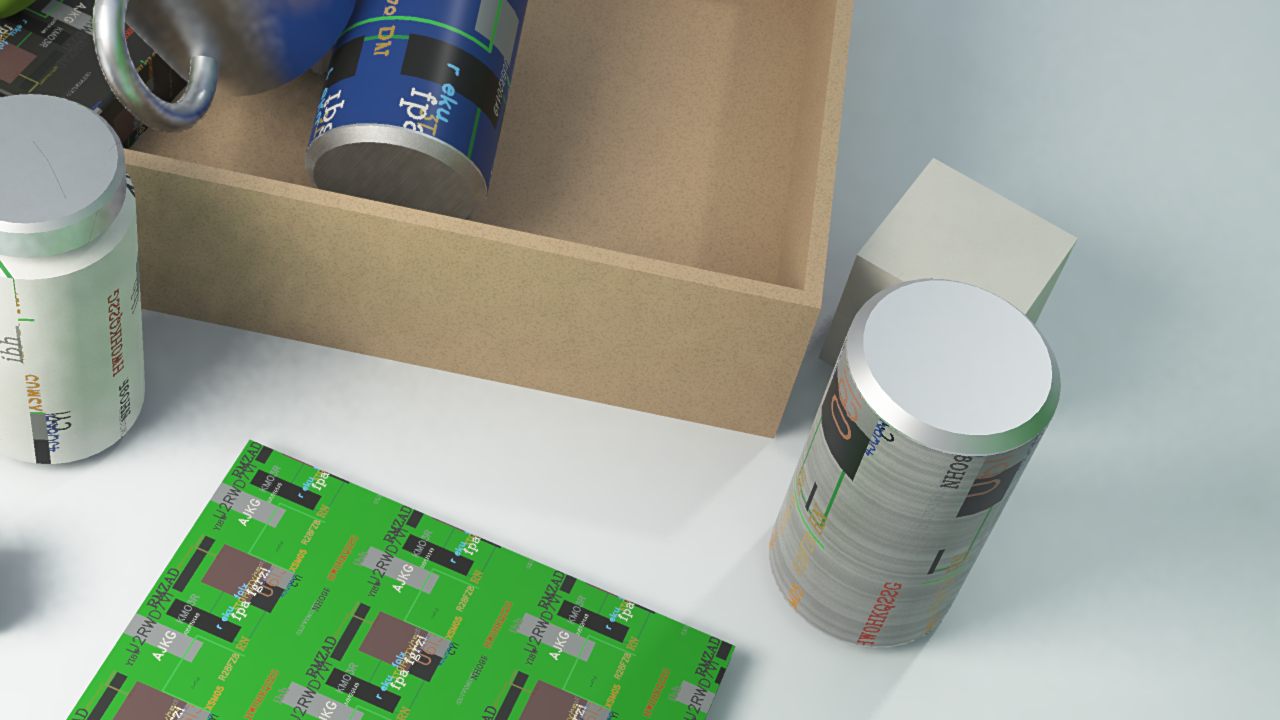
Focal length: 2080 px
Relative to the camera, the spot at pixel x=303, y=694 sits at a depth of 0.644 metres.
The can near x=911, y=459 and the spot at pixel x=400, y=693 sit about 0.176 metres from each other.
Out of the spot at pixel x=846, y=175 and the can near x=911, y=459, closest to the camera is the can near x=911, y=459.
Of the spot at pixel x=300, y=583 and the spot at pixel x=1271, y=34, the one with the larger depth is the spot at pixel x=1271, y=34.
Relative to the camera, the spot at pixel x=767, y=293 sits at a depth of 0.686 metres.
